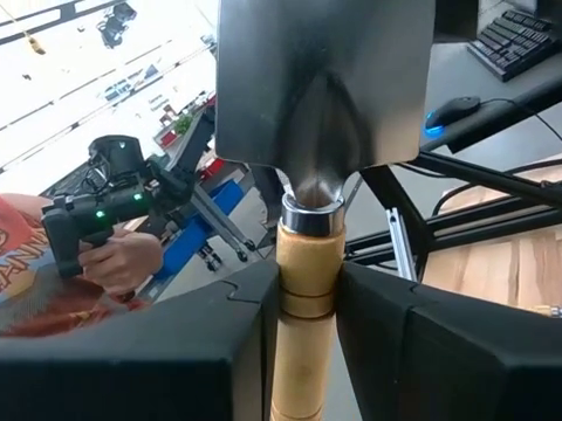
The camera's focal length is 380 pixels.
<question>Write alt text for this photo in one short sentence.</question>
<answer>A gripper holds a metal-bladed hand tool in a workshop while a person holds a black device in the background.</answer>
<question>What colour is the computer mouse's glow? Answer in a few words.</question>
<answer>Bright blue</answer>
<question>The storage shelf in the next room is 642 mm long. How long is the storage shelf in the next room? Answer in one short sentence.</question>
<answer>The storage shelf in the next room is 642 mm long.</answer>
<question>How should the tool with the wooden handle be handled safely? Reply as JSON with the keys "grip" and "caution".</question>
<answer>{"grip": "Hold it firmly by the wooden handle", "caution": "Keep the edges of the metal blade away from people and cables"}</answer>
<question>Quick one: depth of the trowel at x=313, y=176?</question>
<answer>0.09 m</answer>
